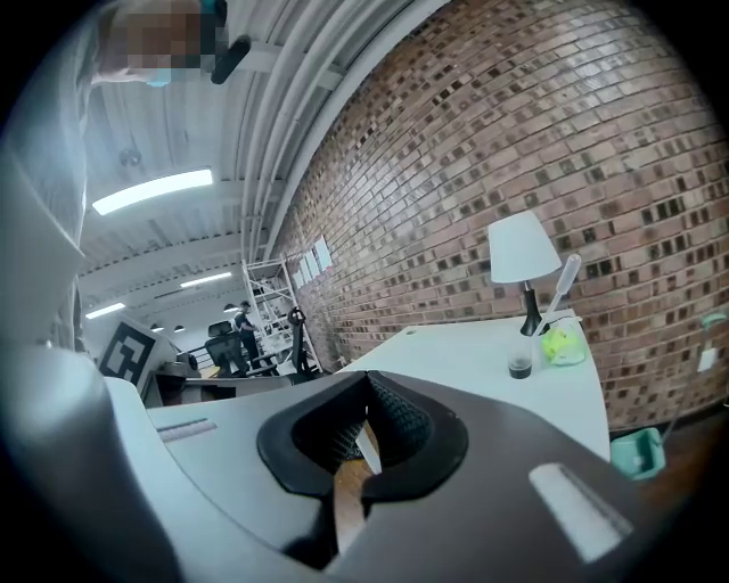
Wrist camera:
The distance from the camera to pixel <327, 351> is seven feet.
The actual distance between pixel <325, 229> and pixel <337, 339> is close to four feet.
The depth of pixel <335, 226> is four feet.
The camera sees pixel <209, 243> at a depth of nine feet.
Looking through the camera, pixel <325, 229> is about five feet away.
